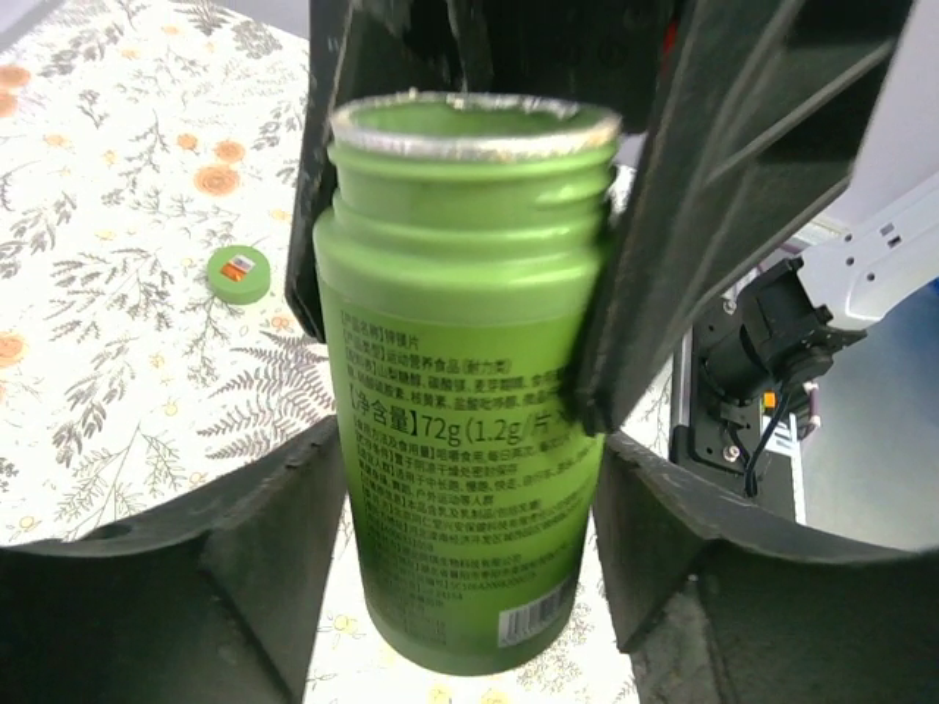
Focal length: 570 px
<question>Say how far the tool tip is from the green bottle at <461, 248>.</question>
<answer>The straight-line distance between the gripper tips and the green bottle at <461, 248> is 85mm.</answer>
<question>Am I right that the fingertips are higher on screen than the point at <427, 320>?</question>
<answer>No.</answer>
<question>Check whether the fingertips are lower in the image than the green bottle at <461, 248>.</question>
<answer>Yes.</answer>
